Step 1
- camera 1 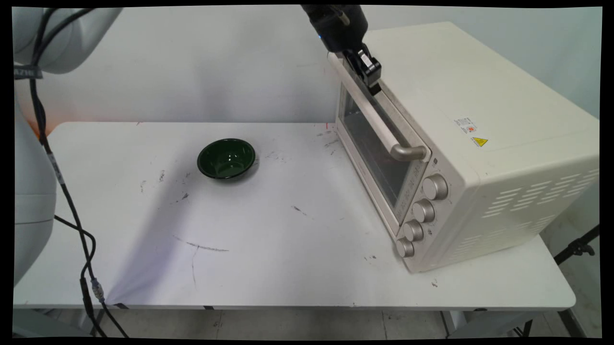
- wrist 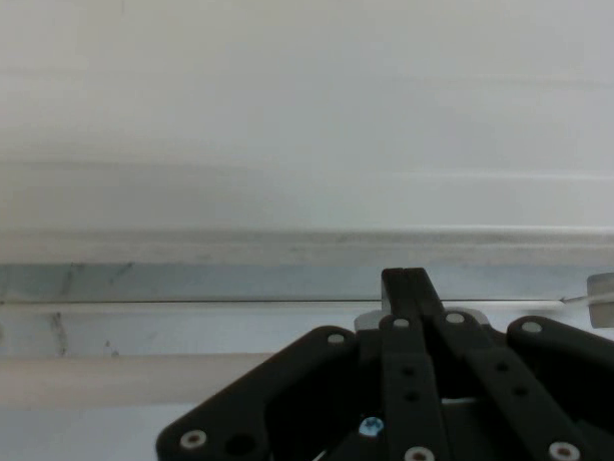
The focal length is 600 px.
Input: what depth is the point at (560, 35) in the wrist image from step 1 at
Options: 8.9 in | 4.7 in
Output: 8.9 in
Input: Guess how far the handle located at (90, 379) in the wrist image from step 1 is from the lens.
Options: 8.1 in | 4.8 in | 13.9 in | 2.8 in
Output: 8.1 in
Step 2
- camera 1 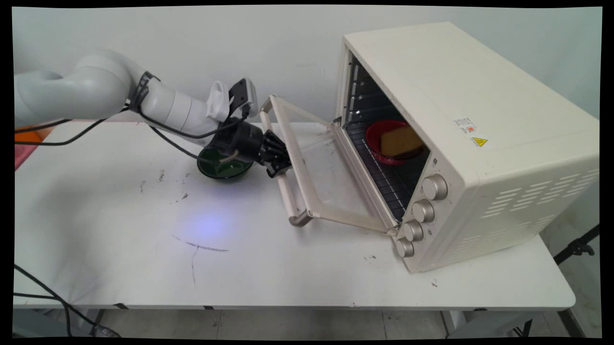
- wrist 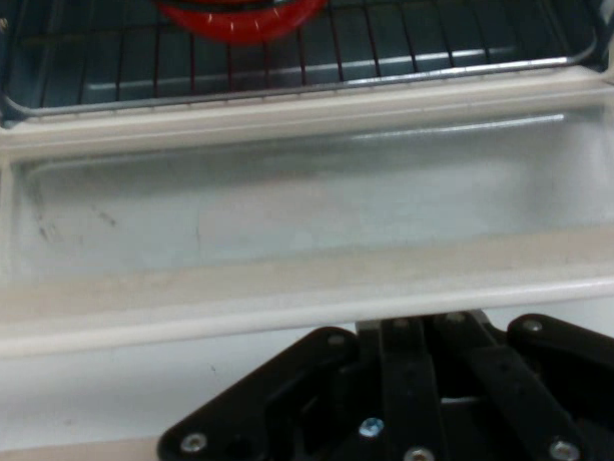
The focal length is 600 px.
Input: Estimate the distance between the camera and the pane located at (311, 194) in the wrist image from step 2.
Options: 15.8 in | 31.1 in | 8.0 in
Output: 15.8 in
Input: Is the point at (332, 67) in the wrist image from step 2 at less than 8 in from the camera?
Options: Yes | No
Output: No
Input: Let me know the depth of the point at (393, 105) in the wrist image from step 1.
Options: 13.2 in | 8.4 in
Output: 8.4 in
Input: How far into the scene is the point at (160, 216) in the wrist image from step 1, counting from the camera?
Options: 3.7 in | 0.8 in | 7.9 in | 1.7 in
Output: 7.9 in
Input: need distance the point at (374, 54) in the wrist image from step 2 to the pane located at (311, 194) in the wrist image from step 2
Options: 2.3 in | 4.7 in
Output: 4.7 in
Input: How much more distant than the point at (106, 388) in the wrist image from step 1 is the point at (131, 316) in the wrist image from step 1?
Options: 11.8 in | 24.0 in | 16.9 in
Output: 11.8 in
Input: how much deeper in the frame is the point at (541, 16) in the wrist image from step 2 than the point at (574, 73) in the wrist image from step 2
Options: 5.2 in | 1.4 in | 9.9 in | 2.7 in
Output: 2.7 in
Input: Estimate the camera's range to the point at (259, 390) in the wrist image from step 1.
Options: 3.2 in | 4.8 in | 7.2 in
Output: 4.8 in
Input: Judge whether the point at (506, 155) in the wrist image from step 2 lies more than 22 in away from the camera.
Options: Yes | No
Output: No
